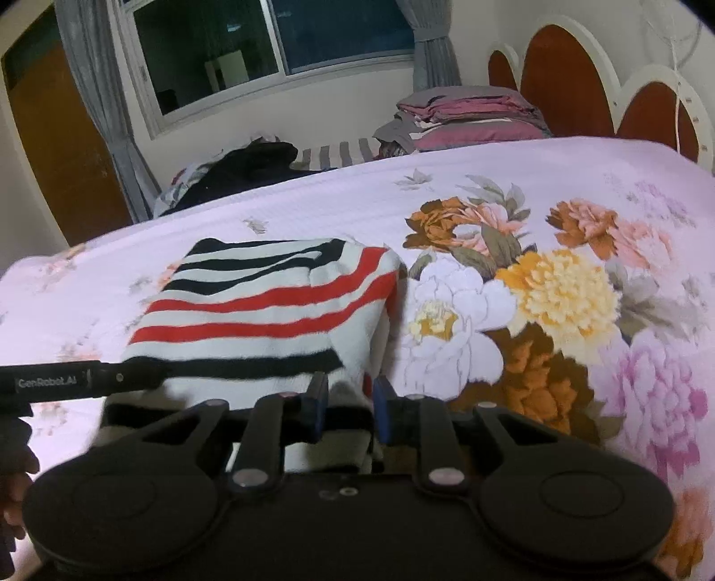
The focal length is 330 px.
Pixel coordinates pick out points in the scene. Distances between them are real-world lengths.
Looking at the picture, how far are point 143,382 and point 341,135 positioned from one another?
178.8cm

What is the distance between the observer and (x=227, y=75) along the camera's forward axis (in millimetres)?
1451

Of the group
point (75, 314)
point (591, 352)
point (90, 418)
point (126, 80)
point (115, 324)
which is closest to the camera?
point (591, 352)

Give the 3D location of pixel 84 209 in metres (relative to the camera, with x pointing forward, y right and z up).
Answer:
(1.691, -1.863, 0.663)

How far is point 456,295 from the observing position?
10.39 inches

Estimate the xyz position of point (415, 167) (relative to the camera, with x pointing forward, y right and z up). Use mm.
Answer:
(469, 98, 209)

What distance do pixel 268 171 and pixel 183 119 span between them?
2.968 feet

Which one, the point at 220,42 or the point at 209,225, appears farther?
the point at 220,42

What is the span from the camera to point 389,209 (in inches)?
15.38

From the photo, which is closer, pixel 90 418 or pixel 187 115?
pixel 90 418

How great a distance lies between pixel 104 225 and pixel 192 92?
108.4 cm

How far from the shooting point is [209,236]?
1.456 ft

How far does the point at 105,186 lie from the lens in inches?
63.95

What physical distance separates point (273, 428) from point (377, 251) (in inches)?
8.97

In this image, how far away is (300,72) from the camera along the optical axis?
146.7cm

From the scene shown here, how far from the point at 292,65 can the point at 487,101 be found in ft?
3.845

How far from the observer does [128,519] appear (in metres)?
0.037

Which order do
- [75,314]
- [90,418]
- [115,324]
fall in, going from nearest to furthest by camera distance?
[90,418] < [115,324] < [75,314]

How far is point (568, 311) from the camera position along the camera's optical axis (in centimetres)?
22.3

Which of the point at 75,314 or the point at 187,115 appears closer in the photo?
the point at 75,314

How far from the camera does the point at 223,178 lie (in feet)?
3.784

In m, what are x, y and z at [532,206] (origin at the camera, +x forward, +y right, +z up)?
(0.334, 0.212, 0.114)

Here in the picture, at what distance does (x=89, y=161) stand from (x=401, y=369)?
7.726ft
